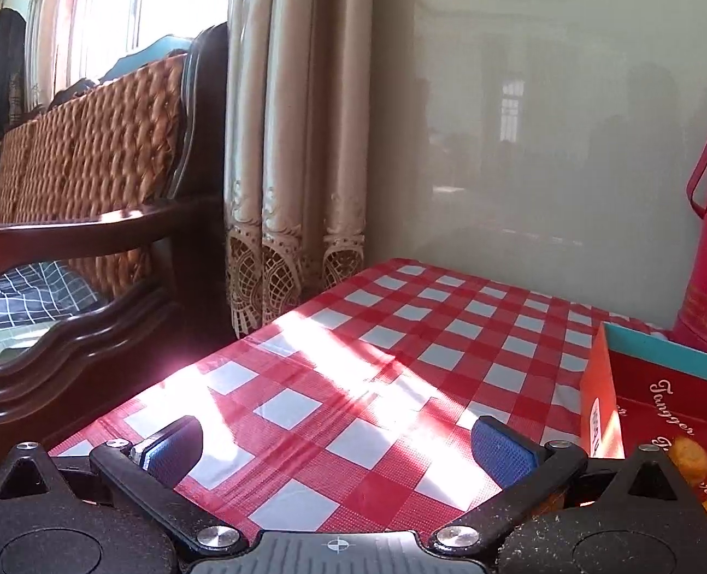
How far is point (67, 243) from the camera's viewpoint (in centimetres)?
41.3

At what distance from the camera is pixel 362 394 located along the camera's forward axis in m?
0.266

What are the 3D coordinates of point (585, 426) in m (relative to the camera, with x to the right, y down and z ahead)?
(0.151, 0.086, 0.221)

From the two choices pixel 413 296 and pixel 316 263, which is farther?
pixel 316 263

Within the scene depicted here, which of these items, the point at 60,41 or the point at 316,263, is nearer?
the point at 316,263

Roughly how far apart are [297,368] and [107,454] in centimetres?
21.4

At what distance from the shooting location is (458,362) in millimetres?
314

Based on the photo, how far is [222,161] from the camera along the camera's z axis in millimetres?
631

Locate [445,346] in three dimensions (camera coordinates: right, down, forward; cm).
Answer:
(7.8, 5.0, 33.9)

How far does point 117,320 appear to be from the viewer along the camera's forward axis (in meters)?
0.551

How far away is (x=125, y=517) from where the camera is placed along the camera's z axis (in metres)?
0.056

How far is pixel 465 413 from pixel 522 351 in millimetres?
119

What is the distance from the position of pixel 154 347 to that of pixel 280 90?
421mm

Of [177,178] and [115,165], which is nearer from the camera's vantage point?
[177,178]

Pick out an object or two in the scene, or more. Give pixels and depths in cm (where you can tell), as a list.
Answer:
- checked tablecloth (366, 337): 34.6 cm
- box (689, 408)
- sofa (82, 249): 43.6 cm

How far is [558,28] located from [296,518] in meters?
0.606

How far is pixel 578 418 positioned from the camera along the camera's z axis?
9.70 inches

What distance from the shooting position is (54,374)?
1.475 ft
